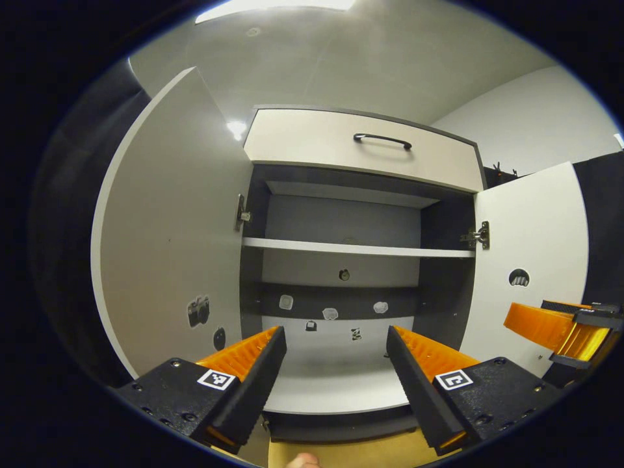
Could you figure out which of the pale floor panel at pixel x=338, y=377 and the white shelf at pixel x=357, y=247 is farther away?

The pale floor panel

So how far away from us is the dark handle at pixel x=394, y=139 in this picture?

147 mm

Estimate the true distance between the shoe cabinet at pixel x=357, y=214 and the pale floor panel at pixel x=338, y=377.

271 mm

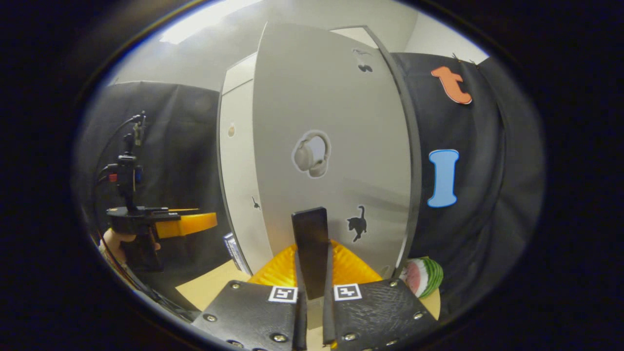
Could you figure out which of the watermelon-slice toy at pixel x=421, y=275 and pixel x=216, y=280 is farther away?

Pixel x=216, y=280

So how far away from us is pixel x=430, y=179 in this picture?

408 mm

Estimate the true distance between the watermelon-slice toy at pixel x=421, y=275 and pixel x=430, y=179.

357 mm

